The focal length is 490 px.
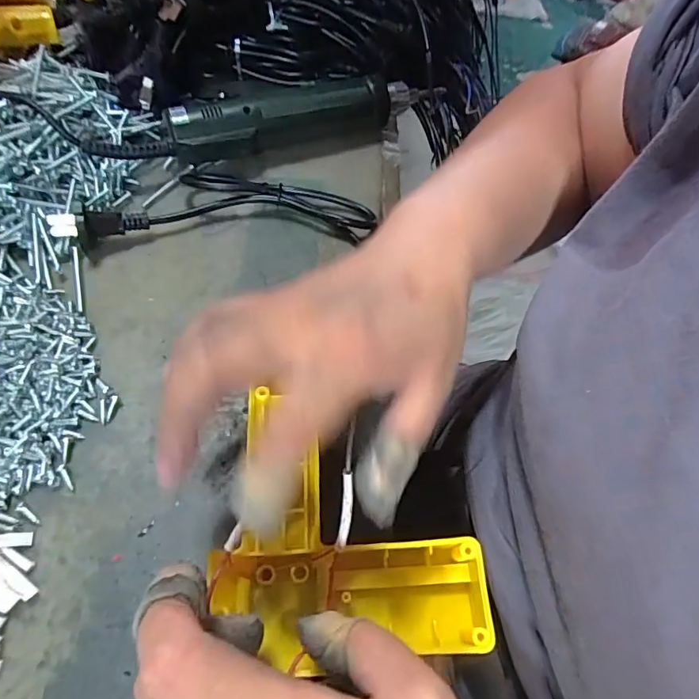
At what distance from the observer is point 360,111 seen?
1.334ft

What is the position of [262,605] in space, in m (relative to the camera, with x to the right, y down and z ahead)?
(-0.039, 0.114, 0.219)

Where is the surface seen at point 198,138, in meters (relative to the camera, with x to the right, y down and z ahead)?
(-0.114, -0.159, 0.366)

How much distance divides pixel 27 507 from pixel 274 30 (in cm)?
41.8

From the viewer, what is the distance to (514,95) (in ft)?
1.037

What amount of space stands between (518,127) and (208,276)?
217mm

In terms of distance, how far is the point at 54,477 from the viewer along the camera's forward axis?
24.3 cm

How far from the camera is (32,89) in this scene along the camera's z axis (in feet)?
1.171

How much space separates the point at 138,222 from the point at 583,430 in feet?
0.998

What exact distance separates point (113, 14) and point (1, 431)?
350mm

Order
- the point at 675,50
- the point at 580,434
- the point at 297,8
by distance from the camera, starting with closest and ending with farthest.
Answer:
the point at 580,434 → the point at 675,50 → the point at 297,8

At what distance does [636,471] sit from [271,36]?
45.0 cm

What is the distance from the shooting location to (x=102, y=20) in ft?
1.315

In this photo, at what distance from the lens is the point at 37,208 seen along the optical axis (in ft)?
1.093

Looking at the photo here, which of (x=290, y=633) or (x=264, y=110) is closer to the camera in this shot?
(x=290, y=633)

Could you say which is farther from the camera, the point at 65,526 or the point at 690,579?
the point at 65,526

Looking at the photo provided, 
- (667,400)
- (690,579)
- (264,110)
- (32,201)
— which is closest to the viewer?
(690,579)

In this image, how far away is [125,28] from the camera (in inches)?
15.90

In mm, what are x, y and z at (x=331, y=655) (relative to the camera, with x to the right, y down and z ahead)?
(-7, 112, 179)

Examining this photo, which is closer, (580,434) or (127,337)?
(580,434)

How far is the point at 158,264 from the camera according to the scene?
335 mm

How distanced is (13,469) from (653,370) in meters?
0.288

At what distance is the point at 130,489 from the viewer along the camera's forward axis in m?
0.250
